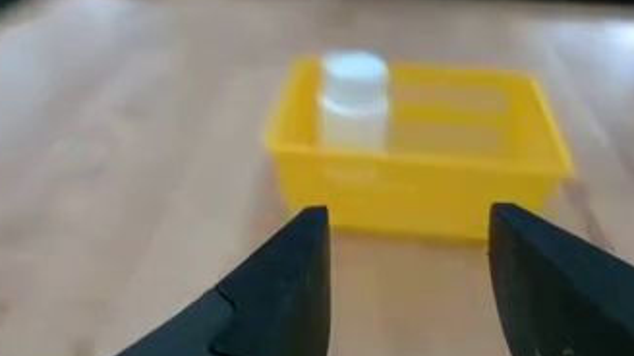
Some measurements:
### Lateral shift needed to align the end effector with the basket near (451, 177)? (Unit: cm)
right 4.1 cm

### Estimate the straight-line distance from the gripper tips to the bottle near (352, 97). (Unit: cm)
23.3 cm

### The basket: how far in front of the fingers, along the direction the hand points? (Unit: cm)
18.4 cm

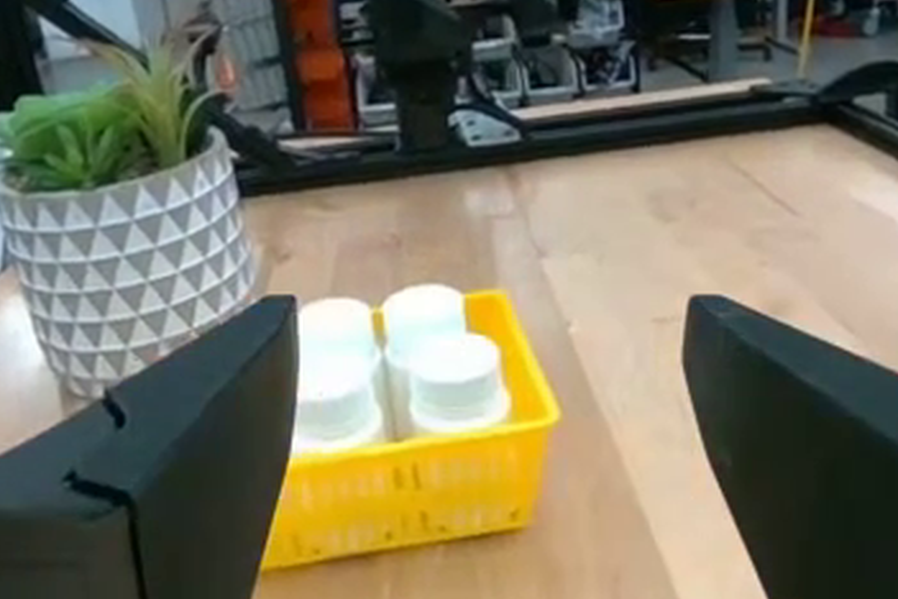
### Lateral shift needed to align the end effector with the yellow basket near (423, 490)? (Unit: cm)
left 0.5 cm

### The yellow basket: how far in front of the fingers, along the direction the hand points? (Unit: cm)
15.1 cm

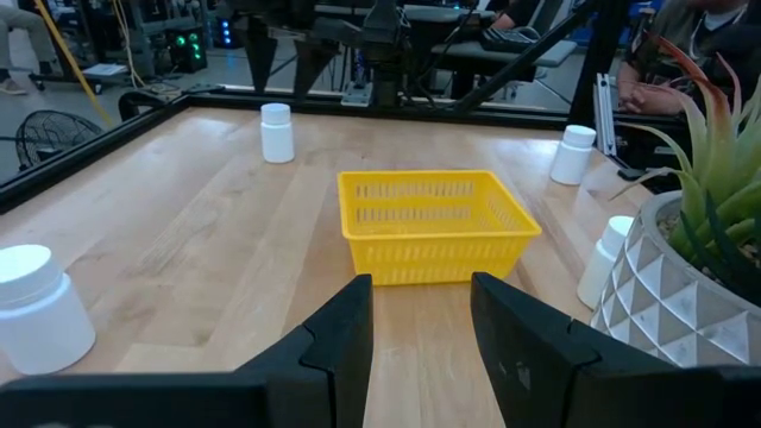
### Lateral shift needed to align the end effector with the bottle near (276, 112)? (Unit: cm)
left 14.7 cm

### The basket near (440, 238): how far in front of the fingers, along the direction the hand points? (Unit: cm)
17.0 cm

